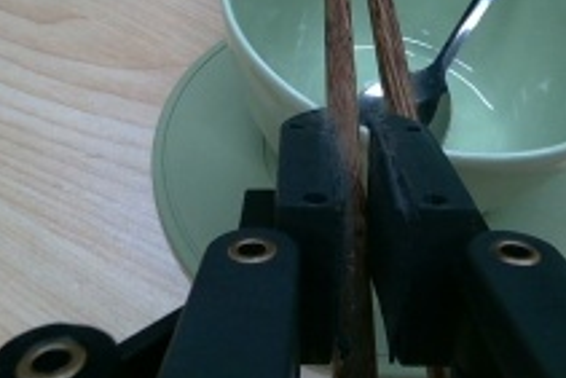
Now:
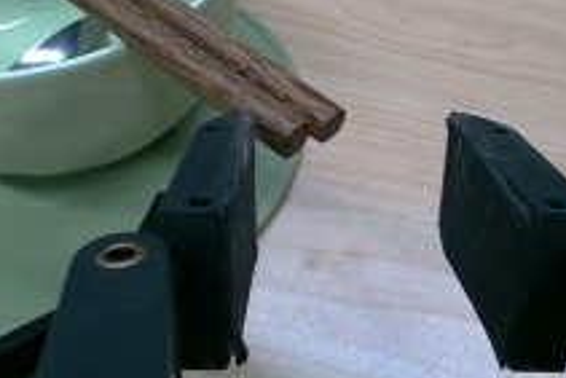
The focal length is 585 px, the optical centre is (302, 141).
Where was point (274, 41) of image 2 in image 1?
hidden
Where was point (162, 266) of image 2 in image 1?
on the gripper
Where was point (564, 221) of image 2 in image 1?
on the gripper
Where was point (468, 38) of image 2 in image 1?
out of view
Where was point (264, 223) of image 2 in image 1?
out of view
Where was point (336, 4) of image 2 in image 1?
out of view
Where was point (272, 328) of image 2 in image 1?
out of view
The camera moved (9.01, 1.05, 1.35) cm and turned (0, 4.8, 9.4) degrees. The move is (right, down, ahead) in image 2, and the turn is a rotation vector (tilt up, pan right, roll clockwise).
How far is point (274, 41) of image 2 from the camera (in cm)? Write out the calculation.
Same point in image 1: hidden, so can't triangulate
Depth by eye ≈ 23.0 cm
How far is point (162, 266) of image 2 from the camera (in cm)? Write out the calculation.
Same point in image 1: it moves with the camera, so can't triangulate
Depth by eye ≈ 6.7 cm
